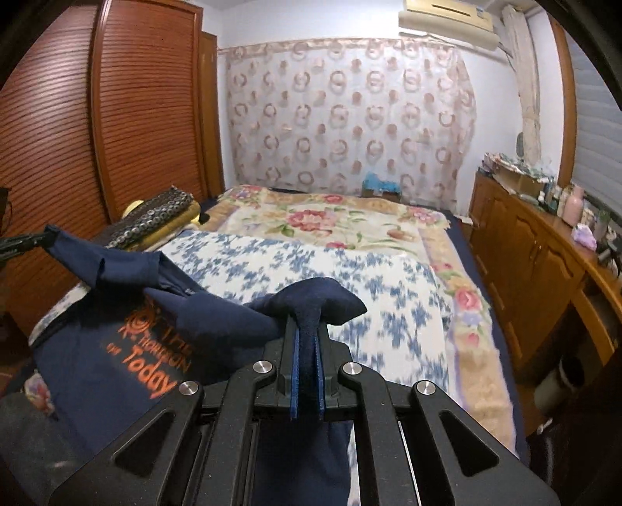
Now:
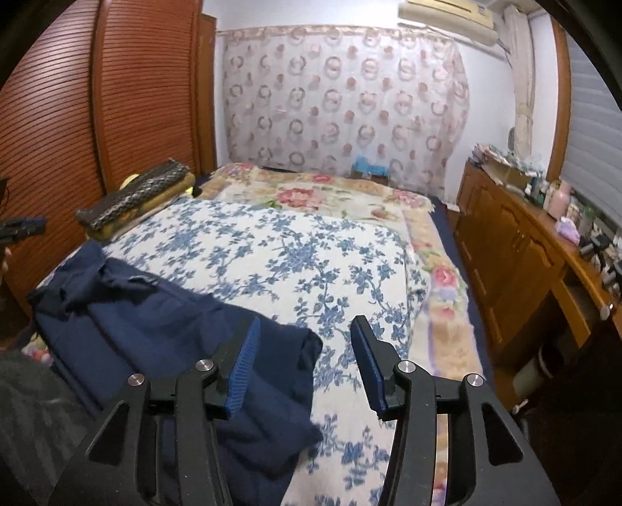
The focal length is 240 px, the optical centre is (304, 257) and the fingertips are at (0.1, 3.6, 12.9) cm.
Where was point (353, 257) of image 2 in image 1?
[384, 300]
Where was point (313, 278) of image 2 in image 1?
[343, 331]
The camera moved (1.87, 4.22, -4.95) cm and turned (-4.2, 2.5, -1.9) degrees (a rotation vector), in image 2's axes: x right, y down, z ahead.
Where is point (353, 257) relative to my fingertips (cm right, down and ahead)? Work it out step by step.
Match in image 1: (384, 300)
Lens distortion: too large to triangulate
Depth by eye ≈ 38.3 cm
Right of the camera = (x − centre x) × depth / focal length = (353 − 304) × 38.3 / 240 = 7.8 cm
Down from the camera = (y − centre y) × depth / focal length = (257 − 257) × 38.3 / 240 = 0.0 cm
From the fingertips = (right, down, depth) − fingertips = (7.8, 0.0, 38.3) − (0.1, 3.6, 12.9) = (7.7, -3.6, 25.4) cm
Would closing now pinch that exact spot? no
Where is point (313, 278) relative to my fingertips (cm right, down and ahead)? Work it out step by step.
Match in image 1: (343, 331)
Lens distortion: too large to triangulate
Depth by eye ≈ 34.0 cm
Right of the camera = (x − centre x) × depth / focal length = (313 − 304) × 34.0 / 240 = 1.3 cm
Down from the camera = (y − centre y) × depth / focal length = (278 − 257) × 34.0 / 240 = 3.0 cm
From the fingertips = (right, down, depth) − fingertips = (1.3, 3.0, 34.0) − (0.1, 3.6, 12.9) = (1.2, -0.6, 21.1) cm
Would closing now pinch that exact spot? no
